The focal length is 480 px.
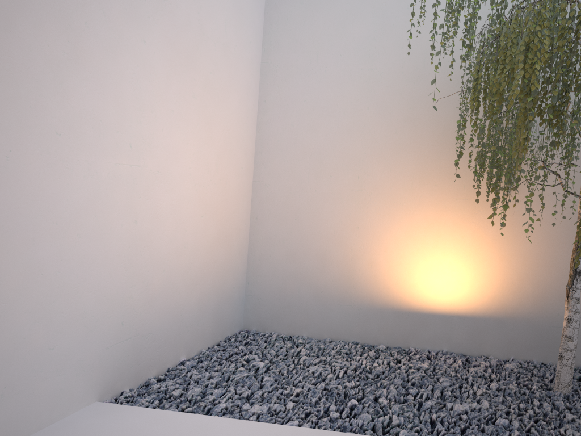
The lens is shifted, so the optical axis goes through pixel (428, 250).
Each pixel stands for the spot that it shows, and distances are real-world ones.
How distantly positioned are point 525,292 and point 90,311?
2627 mm

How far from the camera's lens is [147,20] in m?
2.32

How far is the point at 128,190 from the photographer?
7.61 feet

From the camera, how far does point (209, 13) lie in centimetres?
283

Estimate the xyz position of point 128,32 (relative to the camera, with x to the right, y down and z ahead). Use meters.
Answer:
(-1.39, -1.01, 2.21)

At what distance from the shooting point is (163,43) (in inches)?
96.5

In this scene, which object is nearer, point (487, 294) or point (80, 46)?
point (80, 46)

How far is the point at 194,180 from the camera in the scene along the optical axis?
2866 millimetres

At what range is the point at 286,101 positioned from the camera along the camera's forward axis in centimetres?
355

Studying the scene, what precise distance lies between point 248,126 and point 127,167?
128cm

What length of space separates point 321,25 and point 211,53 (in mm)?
905

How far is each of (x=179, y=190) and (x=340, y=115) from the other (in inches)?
50.5

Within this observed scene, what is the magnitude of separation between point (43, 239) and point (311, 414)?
1378 millimetres

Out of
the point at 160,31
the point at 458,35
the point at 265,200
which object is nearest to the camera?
the point at 160,31

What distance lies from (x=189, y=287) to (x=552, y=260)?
8.01ft

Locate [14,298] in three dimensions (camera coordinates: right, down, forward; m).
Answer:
(-1.53, 0.18, 1.79)

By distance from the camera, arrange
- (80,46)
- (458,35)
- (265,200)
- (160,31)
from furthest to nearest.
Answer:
(265,200), (458,35), (160,31), (80,46)

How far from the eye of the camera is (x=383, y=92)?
3482 millimetres

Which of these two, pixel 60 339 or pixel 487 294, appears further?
pixel 487 294

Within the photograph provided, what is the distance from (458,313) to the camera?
357 cm

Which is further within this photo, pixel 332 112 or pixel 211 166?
pixel 332 112

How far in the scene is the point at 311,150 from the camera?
3566mm

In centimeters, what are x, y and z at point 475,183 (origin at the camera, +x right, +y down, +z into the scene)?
(34, -46, 327)
